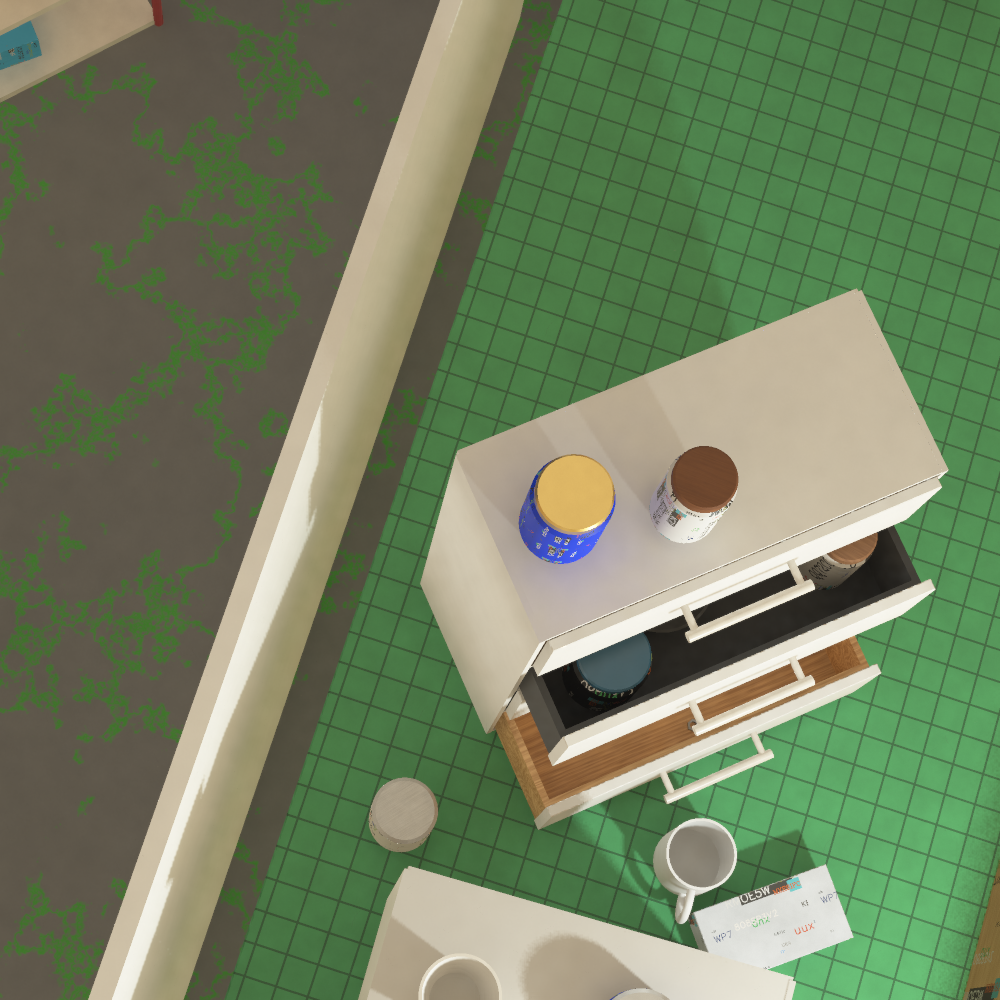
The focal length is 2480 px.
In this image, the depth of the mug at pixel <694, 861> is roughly 289 cm.
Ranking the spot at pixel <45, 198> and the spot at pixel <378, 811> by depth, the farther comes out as the spot at pixel <45, 198>.
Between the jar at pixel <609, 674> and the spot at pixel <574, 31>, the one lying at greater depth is the spot at pixel <574, 31>.
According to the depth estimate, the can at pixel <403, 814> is 276 cm from the camera.
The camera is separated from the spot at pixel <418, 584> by 294 cm.
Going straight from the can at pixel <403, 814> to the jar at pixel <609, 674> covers 39 cm.
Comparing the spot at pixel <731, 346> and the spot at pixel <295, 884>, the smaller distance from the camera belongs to the spot at pixel <731, 346>.
